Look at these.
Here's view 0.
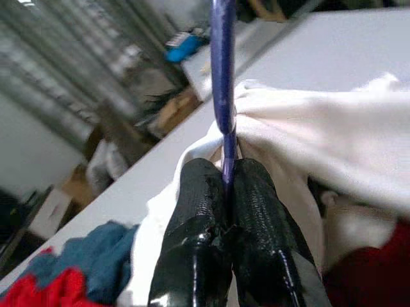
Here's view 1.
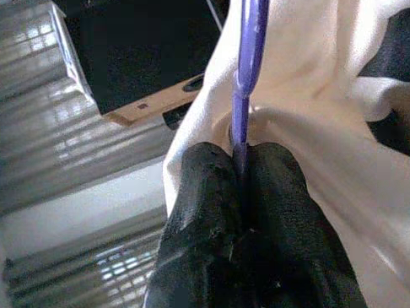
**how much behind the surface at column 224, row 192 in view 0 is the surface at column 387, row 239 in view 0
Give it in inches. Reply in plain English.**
Around 5.1 inches deeper.

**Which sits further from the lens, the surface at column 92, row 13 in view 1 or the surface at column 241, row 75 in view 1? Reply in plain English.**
The surface at column 92, row 13 in view 1, I'd say.

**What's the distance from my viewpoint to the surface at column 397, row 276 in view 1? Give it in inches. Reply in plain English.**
I'd say 4.0 inches.

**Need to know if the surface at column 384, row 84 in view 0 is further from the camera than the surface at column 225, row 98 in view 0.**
yes

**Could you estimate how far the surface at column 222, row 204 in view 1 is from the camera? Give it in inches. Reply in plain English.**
2.6 inches from the camera.

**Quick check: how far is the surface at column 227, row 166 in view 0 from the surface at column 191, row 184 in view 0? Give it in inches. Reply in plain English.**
The distance is about 0.5 inches.

